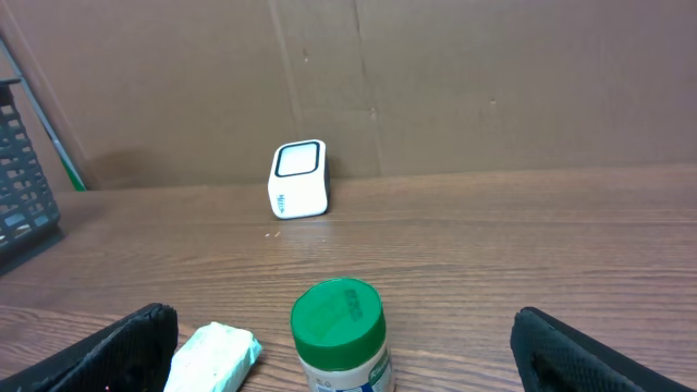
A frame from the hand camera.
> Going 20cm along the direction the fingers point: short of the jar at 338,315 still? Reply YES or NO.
NO
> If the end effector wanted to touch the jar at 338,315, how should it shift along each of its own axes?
left by 0.6cm, then down by 10.4cm, then forward by 11.3cm
